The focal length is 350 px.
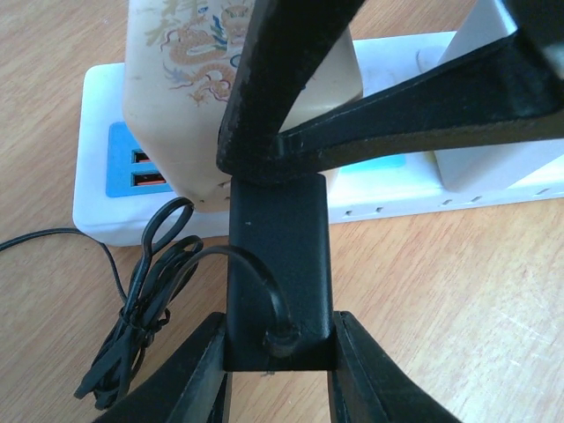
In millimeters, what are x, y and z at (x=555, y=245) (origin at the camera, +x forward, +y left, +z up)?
(155, -126, -17)

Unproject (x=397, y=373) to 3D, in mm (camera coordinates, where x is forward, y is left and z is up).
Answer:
(62, -21, -30)

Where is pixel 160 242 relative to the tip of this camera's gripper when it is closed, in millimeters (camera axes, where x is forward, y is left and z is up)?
(27, 43, 22)

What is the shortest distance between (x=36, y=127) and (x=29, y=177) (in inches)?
1.12

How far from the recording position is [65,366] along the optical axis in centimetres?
14.1

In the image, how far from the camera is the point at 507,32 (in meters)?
0.091

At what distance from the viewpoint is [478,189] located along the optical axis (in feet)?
0.429

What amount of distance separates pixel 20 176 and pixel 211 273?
0.108m

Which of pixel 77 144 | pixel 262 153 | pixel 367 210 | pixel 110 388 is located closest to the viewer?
pixel 262 153

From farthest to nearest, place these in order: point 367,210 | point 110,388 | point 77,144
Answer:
point 77,144 > point 367,210 > point 110,388

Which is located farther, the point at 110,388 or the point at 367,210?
the point at 367,210

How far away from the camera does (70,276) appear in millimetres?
152

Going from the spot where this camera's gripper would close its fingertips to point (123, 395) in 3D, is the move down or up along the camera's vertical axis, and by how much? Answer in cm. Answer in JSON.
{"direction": "down", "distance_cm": 3.1}

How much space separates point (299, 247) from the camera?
8.7cm

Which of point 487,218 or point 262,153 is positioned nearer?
point 262,153

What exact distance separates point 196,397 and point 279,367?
23 millimetres

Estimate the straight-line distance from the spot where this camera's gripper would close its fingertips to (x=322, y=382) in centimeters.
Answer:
5.8

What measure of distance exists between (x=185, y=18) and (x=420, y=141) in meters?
0.064

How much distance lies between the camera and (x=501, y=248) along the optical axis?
0.155 metres

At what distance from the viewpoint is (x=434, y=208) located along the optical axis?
0.152 m

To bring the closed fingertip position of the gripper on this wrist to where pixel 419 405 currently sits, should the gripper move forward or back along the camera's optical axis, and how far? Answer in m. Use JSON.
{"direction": "back", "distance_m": 0.042}

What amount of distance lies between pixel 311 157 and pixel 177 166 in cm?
3.7

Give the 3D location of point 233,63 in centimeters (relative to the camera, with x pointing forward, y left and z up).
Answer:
(7.9, 1.1, 3.4)

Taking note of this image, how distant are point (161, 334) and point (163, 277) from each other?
41 millimetres

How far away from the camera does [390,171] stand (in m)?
0.135

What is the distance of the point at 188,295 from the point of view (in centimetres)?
14.9

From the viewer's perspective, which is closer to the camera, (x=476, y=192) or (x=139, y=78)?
(x=139, y=78)
